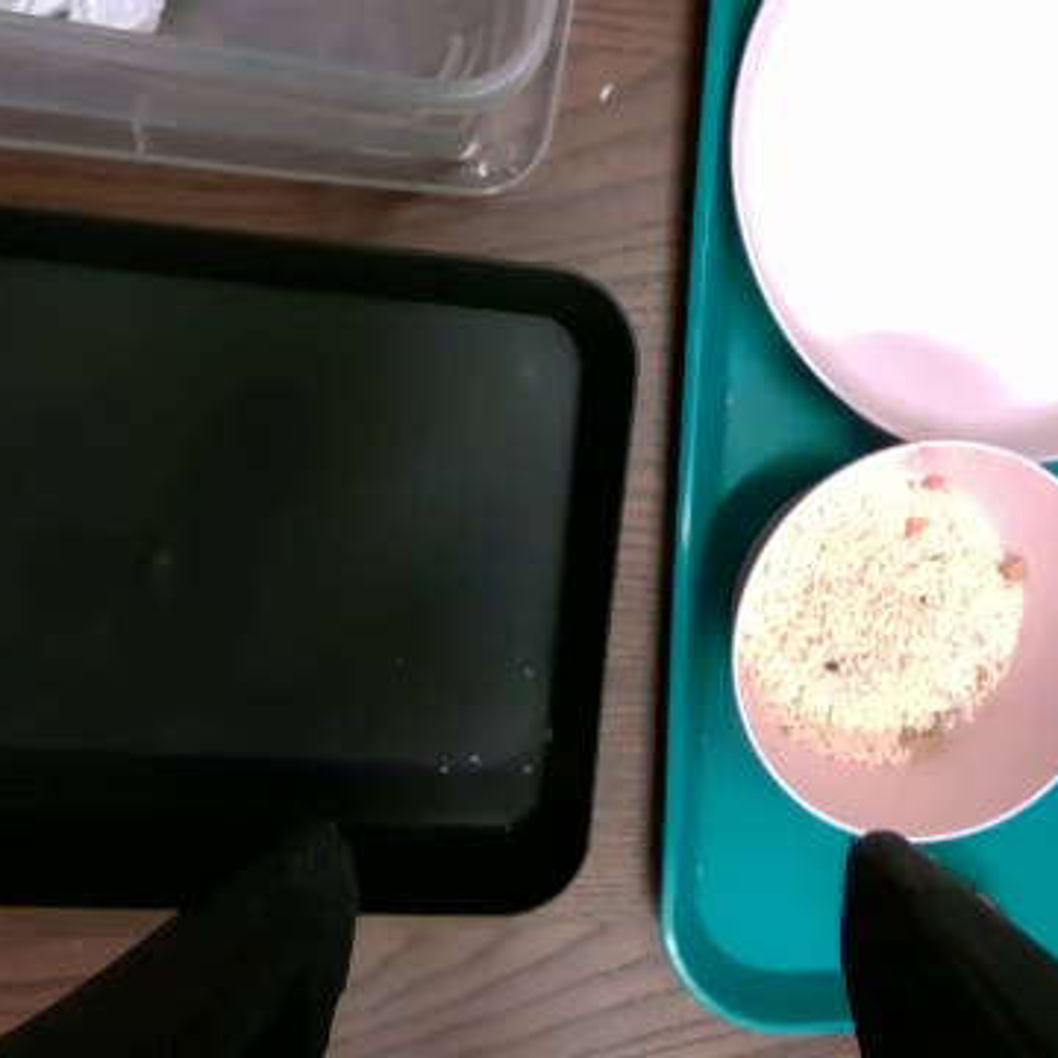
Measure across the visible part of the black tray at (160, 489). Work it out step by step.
True span ≈ 20.1 cm
Opposite edges: (134, 904), (147, 228)
Span in the image = √((147 - 134)² + (904 - 228)²) = 676 px
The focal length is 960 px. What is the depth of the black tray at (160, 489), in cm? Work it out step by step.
Distance from the camera = focal length · true span / span in the image = 960 · 20.1 / 676 = 28.5 cm
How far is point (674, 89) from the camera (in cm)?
29.2
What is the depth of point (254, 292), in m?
0.280
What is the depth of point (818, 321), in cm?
29.9
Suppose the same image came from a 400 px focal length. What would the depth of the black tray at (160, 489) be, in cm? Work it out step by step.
Distance from the camera = focal length · true span / span in the image = 400 · 20.1 / 676 = 11.9 cm
